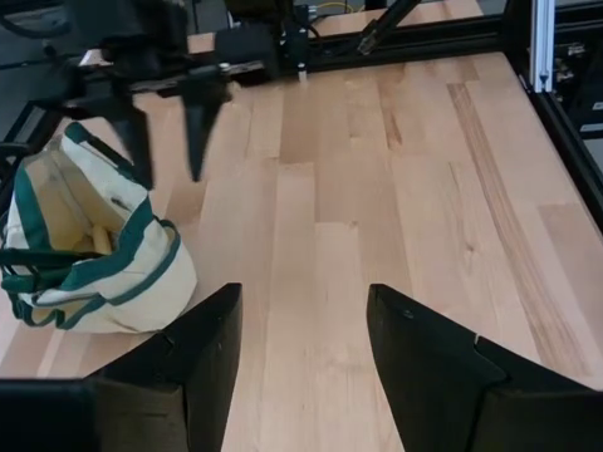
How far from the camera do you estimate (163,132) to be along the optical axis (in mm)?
612

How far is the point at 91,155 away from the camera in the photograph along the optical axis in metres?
0.341

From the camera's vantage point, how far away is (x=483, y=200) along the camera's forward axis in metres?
0.473

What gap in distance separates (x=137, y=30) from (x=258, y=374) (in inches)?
11.68

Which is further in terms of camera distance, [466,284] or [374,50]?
[374,50]

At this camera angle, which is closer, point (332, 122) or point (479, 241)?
point (479, 241)

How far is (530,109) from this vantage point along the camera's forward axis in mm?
557

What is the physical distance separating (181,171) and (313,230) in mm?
214

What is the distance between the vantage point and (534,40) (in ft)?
1.916

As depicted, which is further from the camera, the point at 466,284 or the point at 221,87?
the point at 466,284

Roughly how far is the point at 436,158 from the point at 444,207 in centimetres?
7.9

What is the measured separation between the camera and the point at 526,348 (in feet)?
1.207

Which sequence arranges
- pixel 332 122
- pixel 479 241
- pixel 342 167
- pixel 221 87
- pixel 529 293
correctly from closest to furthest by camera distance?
pixel 221 87, pixel 529 293, pixel 479 241, pixel 342 167, pixel 332 122

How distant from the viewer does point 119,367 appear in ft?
0.194

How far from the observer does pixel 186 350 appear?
6.6 cm

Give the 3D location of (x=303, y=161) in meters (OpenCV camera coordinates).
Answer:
(0.001, -0.085, 0.541)

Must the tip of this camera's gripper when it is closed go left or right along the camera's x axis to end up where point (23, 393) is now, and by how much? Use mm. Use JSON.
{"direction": "left", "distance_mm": 24}

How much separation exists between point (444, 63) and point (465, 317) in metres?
0.424

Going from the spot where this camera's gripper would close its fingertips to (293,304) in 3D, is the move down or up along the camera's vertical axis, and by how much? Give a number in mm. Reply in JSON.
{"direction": "down", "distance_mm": 60}

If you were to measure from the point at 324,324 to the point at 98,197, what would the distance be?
25.3 cm

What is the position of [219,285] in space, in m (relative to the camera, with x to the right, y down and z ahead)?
(-0.090, 0.065, 0.434)

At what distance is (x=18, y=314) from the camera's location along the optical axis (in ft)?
1.075

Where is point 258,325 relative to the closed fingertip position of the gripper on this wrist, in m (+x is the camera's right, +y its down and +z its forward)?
(-0.044, 0.079, 0.293)

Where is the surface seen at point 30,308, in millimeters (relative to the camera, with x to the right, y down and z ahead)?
(-222, 68, 313)

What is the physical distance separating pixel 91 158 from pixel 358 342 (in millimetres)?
293

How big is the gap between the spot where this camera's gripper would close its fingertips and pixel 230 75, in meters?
0.251

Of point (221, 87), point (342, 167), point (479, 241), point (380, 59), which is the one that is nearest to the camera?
point (221, 87)
